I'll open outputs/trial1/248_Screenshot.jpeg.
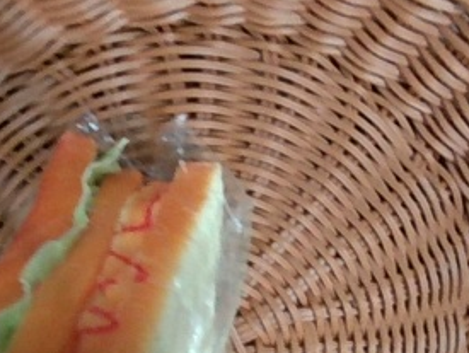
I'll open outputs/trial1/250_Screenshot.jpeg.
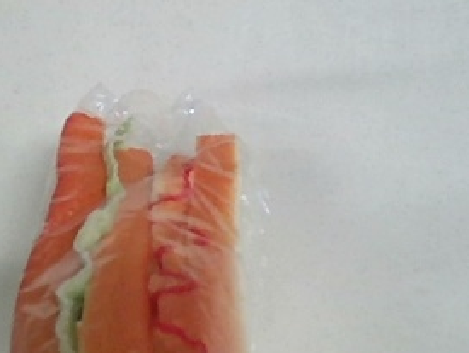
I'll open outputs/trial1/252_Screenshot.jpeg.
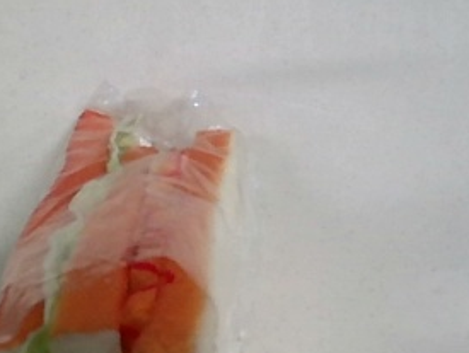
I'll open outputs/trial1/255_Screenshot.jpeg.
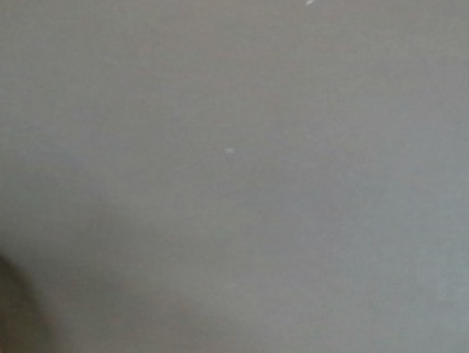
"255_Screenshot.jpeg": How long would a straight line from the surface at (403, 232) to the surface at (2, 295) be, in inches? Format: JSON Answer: {"estimate_in": 10.7}
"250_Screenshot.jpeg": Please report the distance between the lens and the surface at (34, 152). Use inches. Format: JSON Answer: {"estimate_in": 8.8}
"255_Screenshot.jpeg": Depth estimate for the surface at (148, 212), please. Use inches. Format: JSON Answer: {"estimate_in": 17.5}
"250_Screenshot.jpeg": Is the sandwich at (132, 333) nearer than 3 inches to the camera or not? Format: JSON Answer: {"estimate": false}
